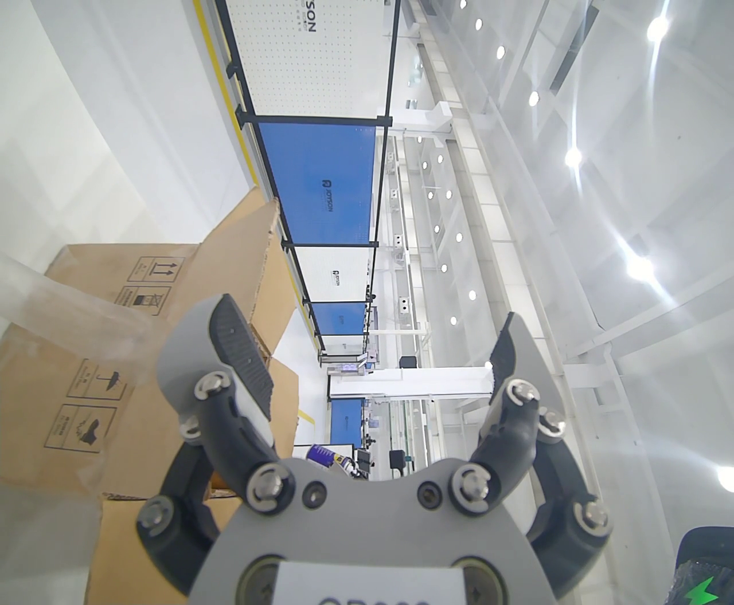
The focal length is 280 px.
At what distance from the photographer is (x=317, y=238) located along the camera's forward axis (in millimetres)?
3257

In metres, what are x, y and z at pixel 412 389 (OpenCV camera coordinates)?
(0.941, 2.130, 6.697)

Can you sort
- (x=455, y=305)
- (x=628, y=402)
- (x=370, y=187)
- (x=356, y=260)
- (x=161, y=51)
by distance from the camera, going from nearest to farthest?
(x=161, y=51), (x=370, y=187), (x=356, y=260), (x=628, y=402), (x=455, y=305)

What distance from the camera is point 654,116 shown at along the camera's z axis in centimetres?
334.8

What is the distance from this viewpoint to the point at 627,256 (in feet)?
13.618

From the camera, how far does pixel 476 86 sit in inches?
303.75

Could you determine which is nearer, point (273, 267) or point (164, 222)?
point (273, 267)

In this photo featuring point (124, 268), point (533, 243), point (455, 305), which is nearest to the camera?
point (124, 268)

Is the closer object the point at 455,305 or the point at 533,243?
the point at 533,243

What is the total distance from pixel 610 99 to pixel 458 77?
5.587m

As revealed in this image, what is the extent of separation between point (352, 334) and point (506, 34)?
805.7 cm

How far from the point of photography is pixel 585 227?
4.893 metres

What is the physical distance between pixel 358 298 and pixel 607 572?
6798mm

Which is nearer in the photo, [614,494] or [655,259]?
[655,259]

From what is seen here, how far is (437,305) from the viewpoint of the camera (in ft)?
28.091

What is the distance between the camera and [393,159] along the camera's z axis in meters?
8.958

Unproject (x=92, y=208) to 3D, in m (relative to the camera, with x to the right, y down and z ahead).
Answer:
(-0.349, -0.118, 0.317)

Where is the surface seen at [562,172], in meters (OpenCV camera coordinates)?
(3.765, -2.626, 5.307)

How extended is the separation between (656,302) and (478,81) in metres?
7.622

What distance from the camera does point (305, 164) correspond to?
2440 mm

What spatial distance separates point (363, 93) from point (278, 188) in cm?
116.6

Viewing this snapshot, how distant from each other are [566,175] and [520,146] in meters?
1.775

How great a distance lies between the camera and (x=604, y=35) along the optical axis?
152.57 inches
